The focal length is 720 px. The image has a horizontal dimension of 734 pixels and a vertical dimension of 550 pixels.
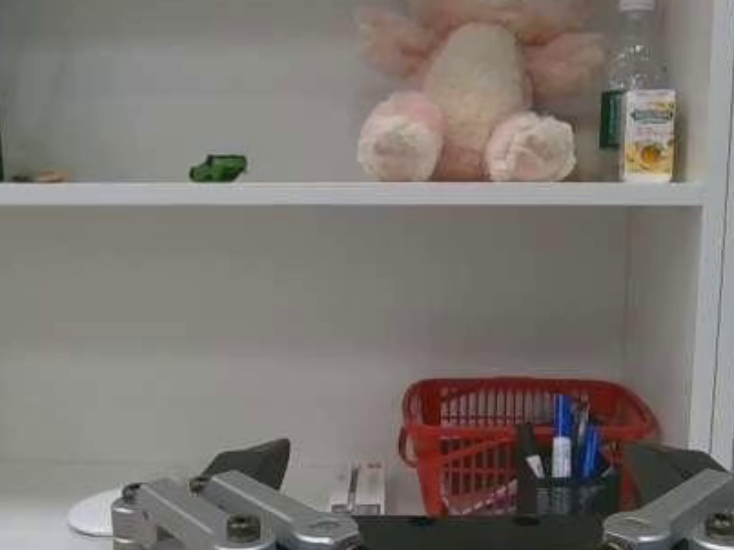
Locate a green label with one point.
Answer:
[611,121]

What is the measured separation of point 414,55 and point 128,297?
1.491 feet

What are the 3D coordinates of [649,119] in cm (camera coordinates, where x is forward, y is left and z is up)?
(60.9, -24.6, 13.6)

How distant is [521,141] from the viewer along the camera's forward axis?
60.5 cm

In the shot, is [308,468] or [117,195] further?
[308,468]

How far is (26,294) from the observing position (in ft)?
2.98

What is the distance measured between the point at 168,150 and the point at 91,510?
44.7cm

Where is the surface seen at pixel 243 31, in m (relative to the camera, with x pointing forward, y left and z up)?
(0.838, 0.141, 0.279)

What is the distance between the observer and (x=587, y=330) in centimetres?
83.8

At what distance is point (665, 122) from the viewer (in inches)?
23.90

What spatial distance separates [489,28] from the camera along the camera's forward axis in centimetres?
69.8

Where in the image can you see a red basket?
[474,421]

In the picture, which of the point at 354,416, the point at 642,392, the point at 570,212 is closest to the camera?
the point at 642,392

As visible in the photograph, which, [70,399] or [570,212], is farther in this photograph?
[70,399]

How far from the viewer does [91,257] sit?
0.89 m

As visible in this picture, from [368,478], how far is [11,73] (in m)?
0.63

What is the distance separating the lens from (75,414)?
92.2 centimetres

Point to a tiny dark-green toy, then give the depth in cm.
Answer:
(217, 168), 74.6 cm

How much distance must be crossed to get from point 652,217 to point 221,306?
1.665ft

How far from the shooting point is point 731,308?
22.88 inches
